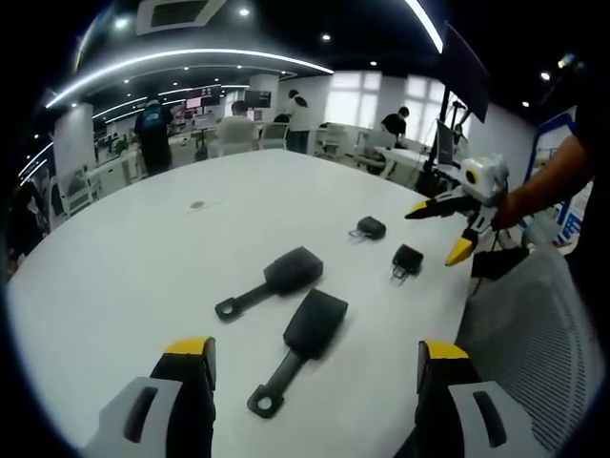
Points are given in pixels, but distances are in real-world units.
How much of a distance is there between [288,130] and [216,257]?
147.19 inches

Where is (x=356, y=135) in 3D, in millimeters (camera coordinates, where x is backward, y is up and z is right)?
(-4284, 2638, 1042)

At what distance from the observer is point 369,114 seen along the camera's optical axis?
397.6 cm

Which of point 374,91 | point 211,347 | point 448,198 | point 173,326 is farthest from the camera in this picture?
point 374,91

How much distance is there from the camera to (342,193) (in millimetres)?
595

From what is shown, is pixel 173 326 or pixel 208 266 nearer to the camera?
pixel 173 326

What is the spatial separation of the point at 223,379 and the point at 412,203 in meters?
0.671

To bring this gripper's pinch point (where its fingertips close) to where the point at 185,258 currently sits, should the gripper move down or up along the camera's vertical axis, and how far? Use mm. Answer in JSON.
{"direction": "up", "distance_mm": 35}

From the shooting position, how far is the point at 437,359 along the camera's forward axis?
0.242 ft

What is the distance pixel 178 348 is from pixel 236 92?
6.352 metres

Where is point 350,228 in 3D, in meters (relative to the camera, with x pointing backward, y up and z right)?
(-0.426, 0.034, 0.078)

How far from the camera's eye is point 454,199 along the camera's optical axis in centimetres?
28.4

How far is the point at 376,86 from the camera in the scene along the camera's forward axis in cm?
353.1

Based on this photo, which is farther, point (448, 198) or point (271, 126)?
point (271, 126)

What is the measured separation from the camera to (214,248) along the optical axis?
0.330 meters

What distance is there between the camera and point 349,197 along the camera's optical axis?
573 millimetres

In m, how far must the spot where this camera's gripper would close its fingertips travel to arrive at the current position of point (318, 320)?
0.094

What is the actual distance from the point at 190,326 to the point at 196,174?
0.698m

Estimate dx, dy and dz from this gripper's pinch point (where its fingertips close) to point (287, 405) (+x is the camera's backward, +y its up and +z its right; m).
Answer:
(-0.033, -0.098, -0.029)

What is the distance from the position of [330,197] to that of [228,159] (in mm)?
641

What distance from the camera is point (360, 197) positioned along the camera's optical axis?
0.581 m

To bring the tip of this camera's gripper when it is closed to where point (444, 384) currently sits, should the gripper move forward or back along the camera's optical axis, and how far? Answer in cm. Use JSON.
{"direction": "back", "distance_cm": 6.1}

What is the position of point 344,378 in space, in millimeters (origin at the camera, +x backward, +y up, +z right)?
(-178, -141, 33)

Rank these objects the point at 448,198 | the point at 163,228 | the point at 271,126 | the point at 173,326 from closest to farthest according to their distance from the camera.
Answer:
the point at 173,326 → the point at 448,198 → the point at 163,228 → the point at 271,126

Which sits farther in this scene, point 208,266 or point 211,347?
point 208,266

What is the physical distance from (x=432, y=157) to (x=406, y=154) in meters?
1.577

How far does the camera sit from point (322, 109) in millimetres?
4618
